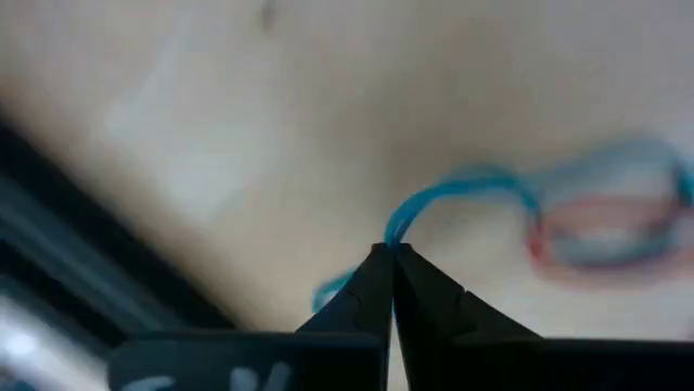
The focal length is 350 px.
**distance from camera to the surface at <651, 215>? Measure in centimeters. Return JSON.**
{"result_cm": 9.7}

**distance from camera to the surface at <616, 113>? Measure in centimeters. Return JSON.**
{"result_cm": 8.6}

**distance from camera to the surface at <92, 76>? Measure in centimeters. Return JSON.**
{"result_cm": 11.2}

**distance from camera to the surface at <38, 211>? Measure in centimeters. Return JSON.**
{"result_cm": 12.5}

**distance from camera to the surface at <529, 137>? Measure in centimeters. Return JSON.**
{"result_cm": 9.3}

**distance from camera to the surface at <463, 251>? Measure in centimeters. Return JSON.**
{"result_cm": 11.6}

